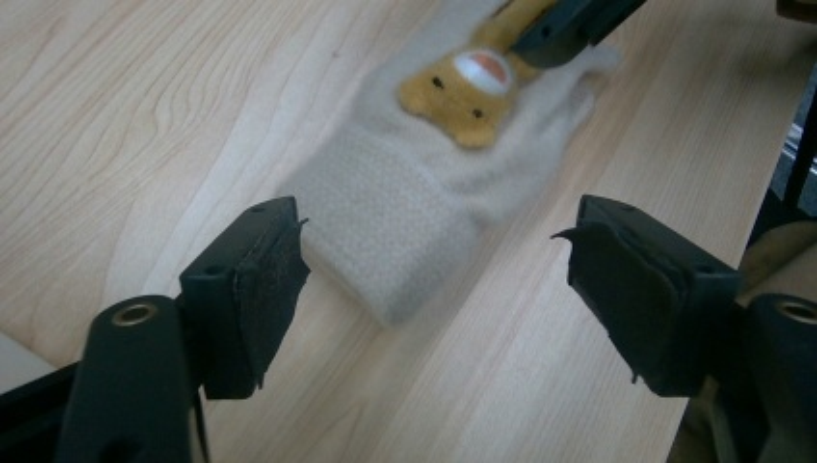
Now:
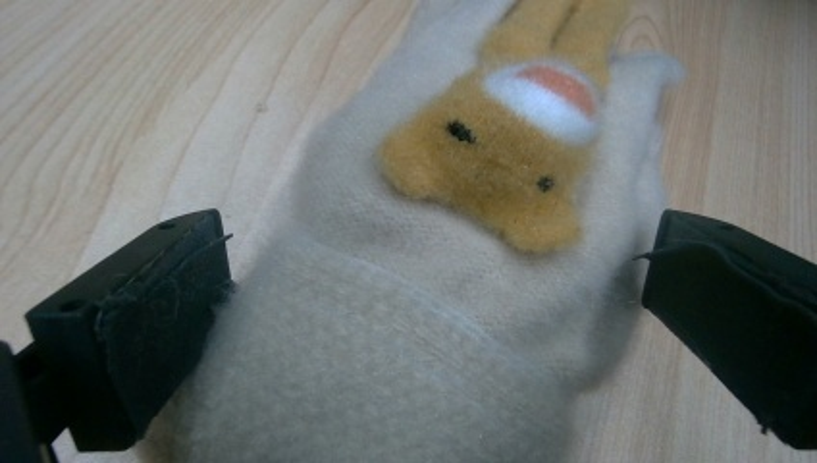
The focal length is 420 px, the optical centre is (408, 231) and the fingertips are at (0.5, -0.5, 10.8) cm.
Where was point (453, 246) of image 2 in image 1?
[428, 139]
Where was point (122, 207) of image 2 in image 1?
[252, 106]
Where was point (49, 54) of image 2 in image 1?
[211, 6]
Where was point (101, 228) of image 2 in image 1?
[241, 117]
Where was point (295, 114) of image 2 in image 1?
[356, 61]
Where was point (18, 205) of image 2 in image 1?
[198, 98]
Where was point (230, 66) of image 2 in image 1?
[318, 23]
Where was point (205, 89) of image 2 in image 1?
[302, 38]
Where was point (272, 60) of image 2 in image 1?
[345, 22]
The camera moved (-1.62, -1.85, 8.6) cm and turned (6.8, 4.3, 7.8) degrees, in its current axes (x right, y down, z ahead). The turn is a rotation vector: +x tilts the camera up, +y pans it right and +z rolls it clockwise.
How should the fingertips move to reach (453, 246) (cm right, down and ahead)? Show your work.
In image 1: (428, 139)
Lens distortion: small
Corrected for the turn = (428, 139) rotated by (-6.8, -4.3, -7.8) degrees = (387, 190)
Shift in x = 387 - 453 = -66 px
Pixels from centre = 387 - 408 = -21 px
Depth = (focal length * move right - pixels from centre * move ahead) / shift = (420 * (-1.62) - (-21) * 8.6) / (-66) = (-680.4 - (-180.6)) / (-66) = -499.8 / (-66) = 7.6 cm
Right of the camera = (x - centre x) * depth / focal length = (453 - 408) * 7.6 / 420 = 0.8 cm
Down from the camera = (y - centre y) * depth / focal length = (246 - 231) * 7.6 / 420 = 0.3 cm
Offset = (right, down, depth) - fingertips = (0.8, 0.3, 7.6) - (0.5, -0.5, 10.8) = (0.3, 0.8, -3.2) cm
Between the fingers? maybe
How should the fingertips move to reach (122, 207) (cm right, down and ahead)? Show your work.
In image 1: (252, 106)
Lens distortion: small
Corrected for the turn = (252, 106) rotated by (-6.8, -4.3, -7.8) degrees = (207, 180)
Shift in x = 207 - 122 = 85 px
Pixels from centre = 207 - 408 = -201 px
Depth = (focal length * move right - pixels from centre * move ahead) / shift = (420 * (-1.62) - (-201) * 8.6) / 85 = (-680.4 - (-1728.6)) / 85 = 1048.2 / 85 = 12.3 cm
Right of the camera: about -8.5 cm
Down from the camera: about -0.7 cm
Offset = (right, down, depth) - fingertips = (-8.5, -0.7, 12.3) - (0.5, -0.5, 10.8) = (-9.0, -0.2, 1.5) cm
Between the fingers? no
